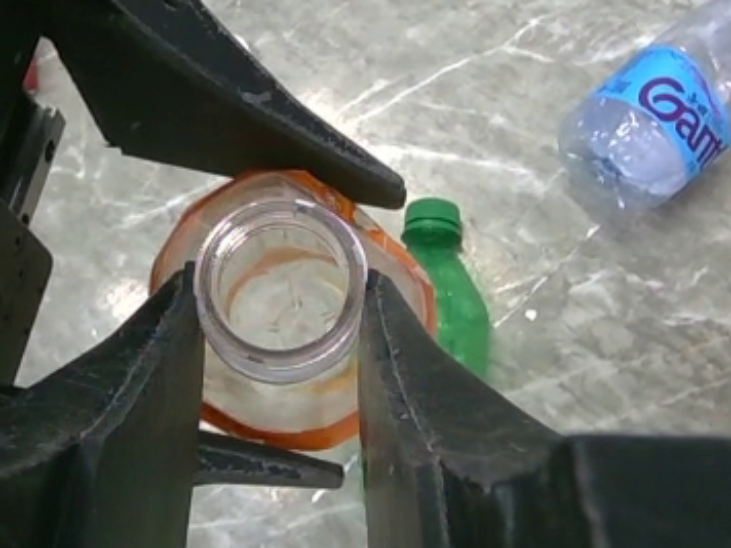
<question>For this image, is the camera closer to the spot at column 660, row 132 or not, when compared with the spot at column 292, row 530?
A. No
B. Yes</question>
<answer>B</answer>
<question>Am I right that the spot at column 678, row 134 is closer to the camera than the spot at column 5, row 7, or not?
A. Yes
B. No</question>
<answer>B</answer>
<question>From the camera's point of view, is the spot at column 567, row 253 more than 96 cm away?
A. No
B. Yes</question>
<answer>A</answer>
